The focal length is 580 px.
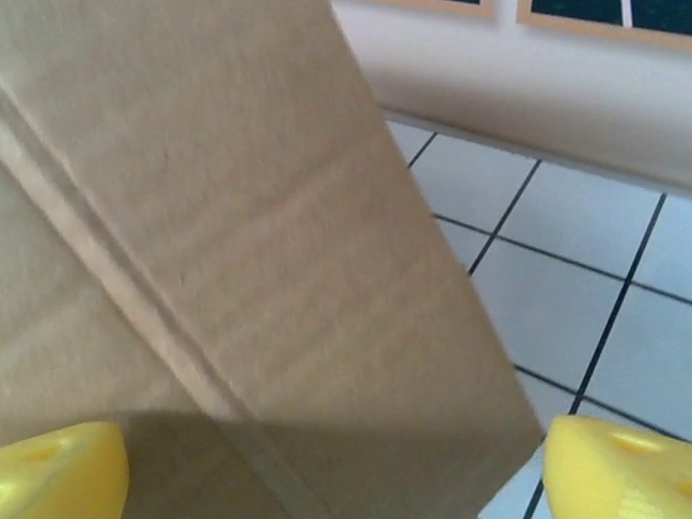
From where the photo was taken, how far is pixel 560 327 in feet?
1.305

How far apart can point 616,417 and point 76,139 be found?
358mm

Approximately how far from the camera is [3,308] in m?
0.082

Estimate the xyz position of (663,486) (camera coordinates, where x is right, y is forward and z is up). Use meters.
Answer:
(0.037, 0.070, -0.026)

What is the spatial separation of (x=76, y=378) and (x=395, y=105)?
0.550 metres

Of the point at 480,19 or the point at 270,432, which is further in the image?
the point at 480,19

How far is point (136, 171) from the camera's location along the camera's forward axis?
3.27 inches

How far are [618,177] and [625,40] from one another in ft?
0.361

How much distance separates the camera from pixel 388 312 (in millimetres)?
109

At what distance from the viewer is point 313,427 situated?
105mm

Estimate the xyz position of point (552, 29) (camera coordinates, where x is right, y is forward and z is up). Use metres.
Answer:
(0.163, 0.454, 0.182)

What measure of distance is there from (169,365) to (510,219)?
1.341ft

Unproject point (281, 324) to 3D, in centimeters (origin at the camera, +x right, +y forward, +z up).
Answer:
(-1.1, 10.0, -1.1)

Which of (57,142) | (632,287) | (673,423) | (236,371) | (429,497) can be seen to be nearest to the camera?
(57,142)

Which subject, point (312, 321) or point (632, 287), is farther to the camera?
point (632, 287)

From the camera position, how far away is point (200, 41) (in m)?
0.083

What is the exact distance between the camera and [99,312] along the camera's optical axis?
3.44 inches

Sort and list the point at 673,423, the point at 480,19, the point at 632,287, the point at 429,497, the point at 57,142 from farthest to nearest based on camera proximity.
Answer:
the point at 480,19 > the point at 632,287 > the point at 673,423 > the point at 429,497 > the point at 57,142

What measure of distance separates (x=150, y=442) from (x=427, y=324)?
2.13 inches

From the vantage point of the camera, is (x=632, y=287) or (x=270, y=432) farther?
(x=632, y=287)

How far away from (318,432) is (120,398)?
35mm

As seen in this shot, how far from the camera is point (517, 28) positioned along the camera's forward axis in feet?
1.537

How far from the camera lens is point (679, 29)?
1.330ft
